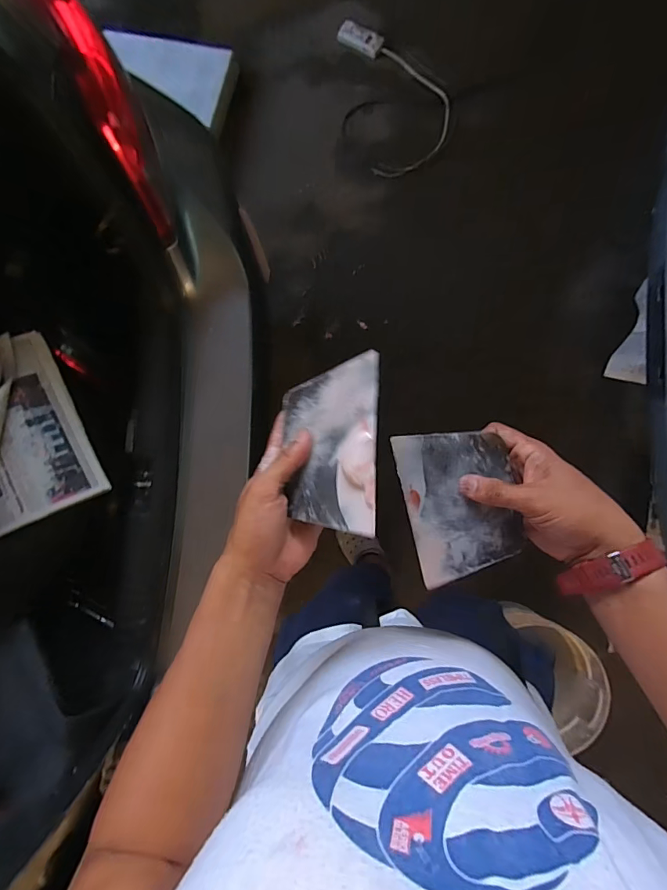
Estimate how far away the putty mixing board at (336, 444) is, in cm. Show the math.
Edges: (368, 350), (365, 537)
Actual size ≈ 15.8 cm
Size in pixels = sqrt((368 - 365)^2 + (537 - 350)^2) = 187 px
Focal length ≈ 450 px
Distance = focal length * actual size / size in pixels = 450 * 15.8 / 187 = 38.0 cm
